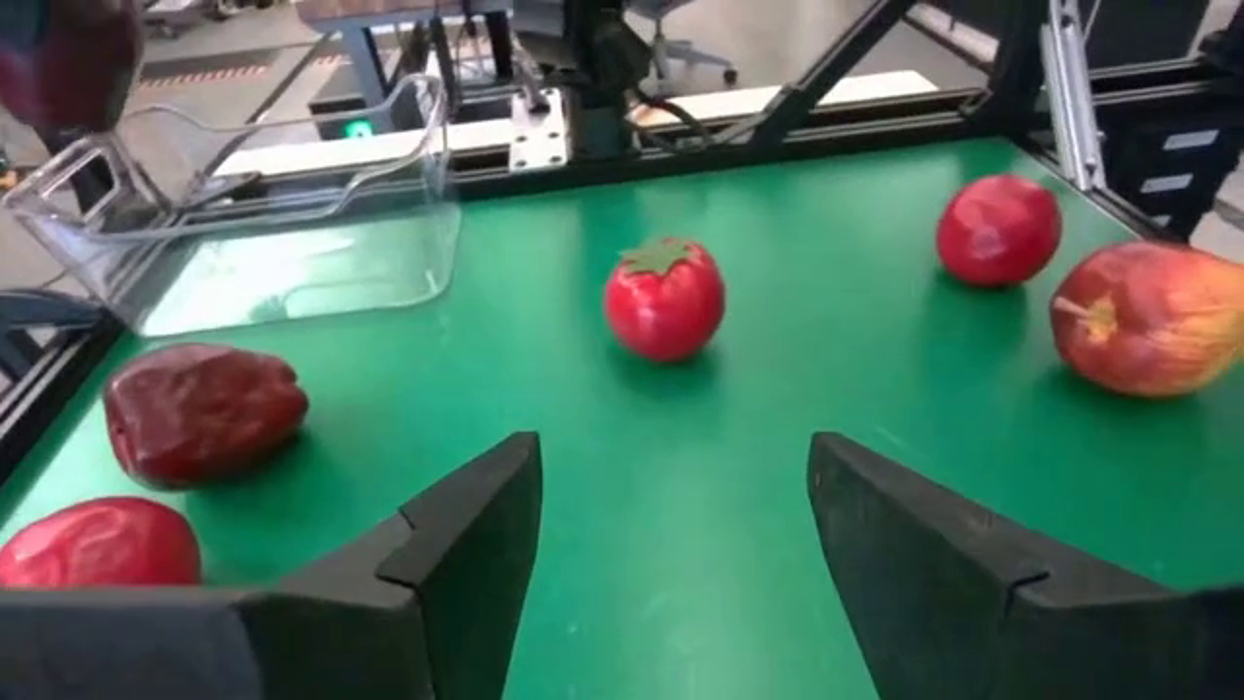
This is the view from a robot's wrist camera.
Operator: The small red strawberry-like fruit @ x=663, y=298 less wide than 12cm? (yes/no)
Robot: yes
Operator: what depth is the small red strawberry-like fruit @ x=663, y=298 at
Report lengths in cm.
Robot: 33.2cm
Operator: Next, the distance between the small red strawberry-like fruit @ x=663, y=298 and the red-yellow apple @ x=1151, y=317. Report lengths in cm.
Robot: 22.3cm
